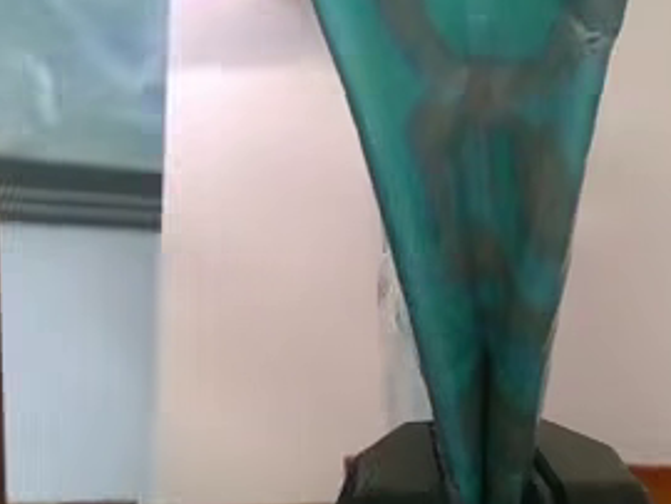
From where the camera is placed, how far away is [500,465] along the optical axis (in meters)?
0.07

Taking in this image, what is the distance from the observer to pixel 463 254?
0.08m

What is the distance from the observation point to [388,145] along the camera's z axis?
0.08 metres

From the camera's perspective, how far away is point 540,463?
0.08m

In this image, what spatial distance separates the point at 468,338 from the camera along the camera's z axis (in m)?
0.07

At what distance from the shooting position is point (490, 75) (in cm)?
8.1

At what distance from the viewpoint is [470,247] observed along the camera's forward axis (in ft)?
0.25

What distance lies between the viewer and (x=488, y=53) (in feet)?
0.27

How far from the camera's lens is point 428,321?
0.248ft
